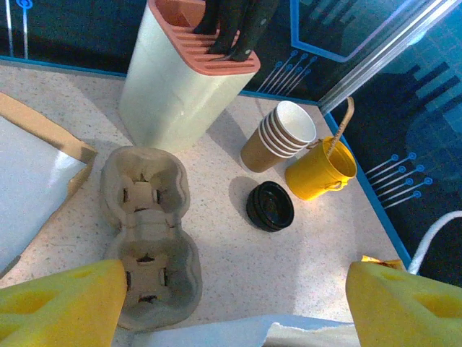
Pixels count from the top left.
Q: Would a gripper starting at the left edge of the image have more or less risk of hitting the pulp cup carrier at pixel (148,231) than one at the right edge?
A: More.
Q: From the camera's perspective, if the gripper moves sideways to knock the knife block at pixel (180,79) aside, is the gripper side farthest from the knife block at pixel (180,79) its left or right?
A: Right.
